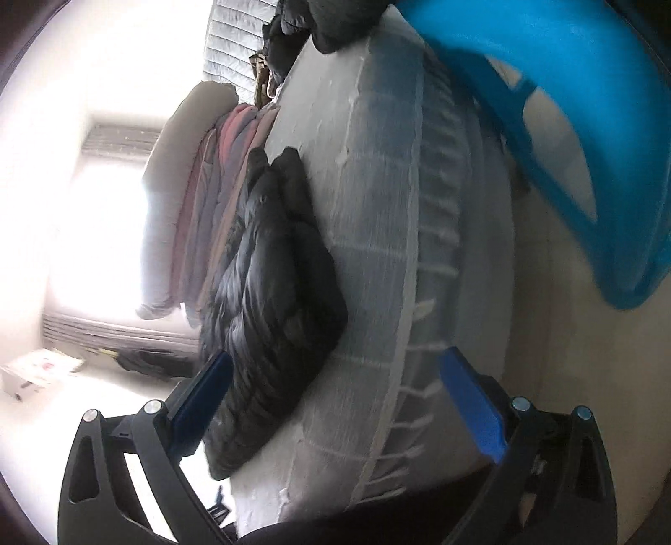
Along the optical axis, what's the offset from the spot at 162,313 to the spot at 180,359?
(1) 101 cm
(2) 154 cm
1
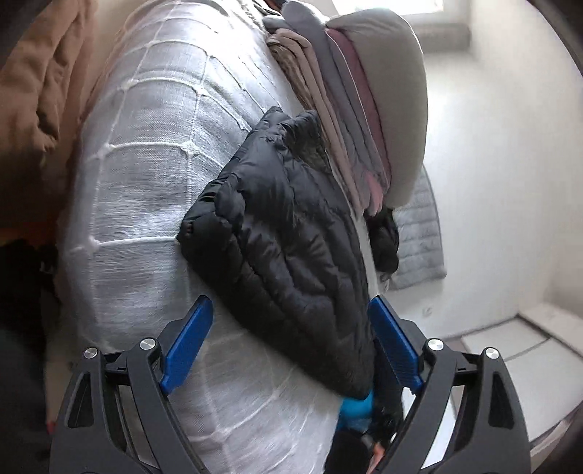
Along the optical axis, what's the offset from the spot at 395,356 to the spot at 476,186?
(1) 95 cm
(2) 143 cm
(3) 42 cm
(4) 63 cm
2
